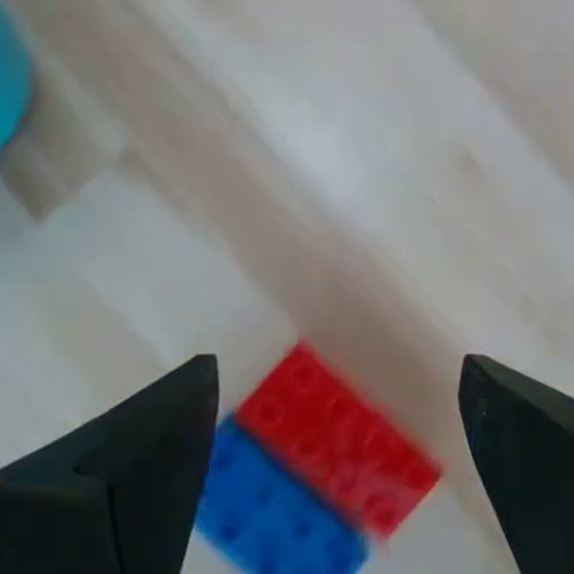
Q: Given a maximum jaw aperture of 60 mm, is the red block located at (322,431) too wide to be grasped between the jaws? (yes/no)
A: No
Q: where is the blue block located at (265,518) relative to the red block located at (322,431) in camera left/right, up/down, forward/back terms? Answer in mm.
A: Left by 18 mm, down by 27 mm and back by 2 mm
